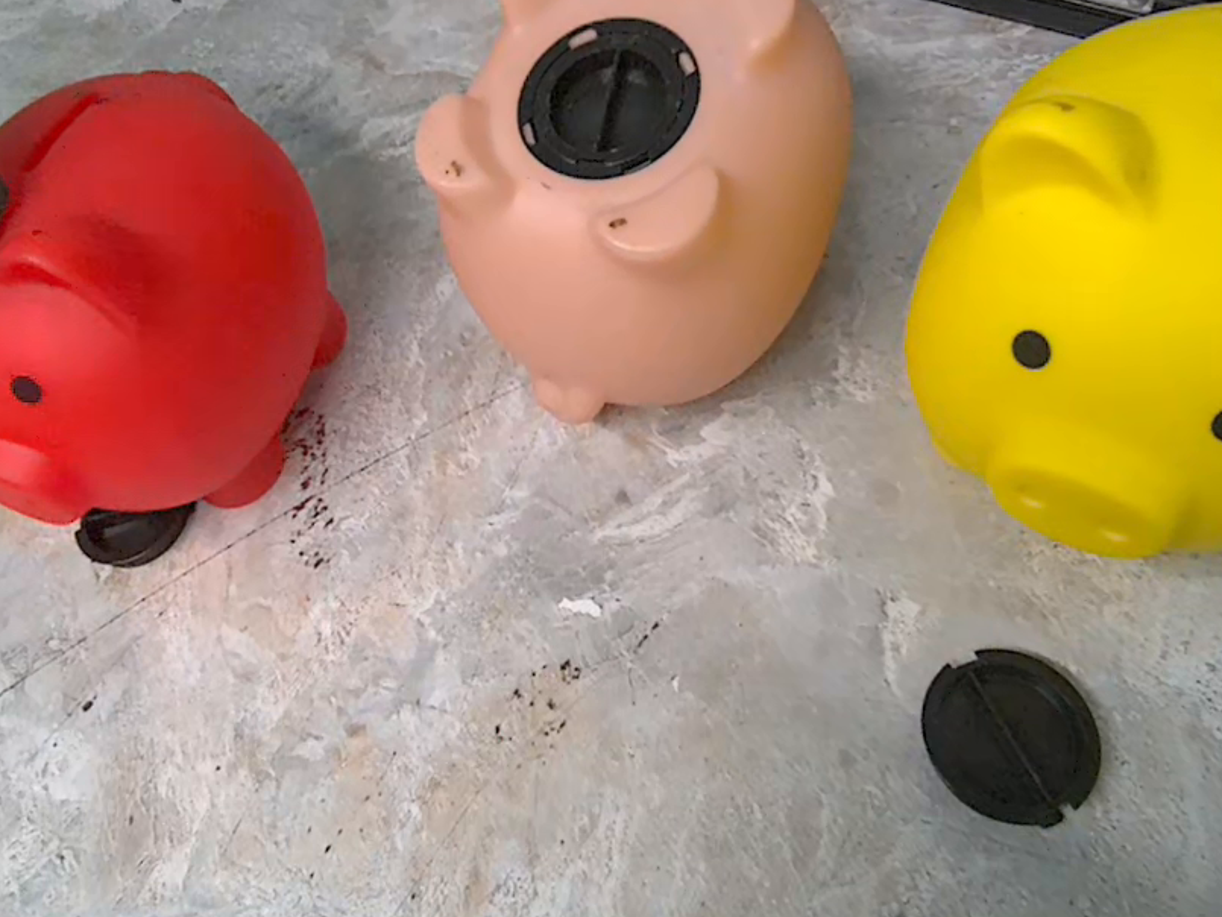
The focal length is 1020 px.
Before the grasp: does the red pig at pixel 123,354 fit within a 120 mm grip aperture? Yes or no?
Yes.
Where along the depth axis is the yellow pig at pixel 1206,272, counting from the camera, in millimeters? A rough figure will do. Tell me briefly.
About 190 mm.
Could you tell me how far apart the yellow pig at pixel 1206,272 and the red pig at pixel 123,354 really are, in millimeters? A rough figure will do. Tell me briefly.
About 234 mm apart.
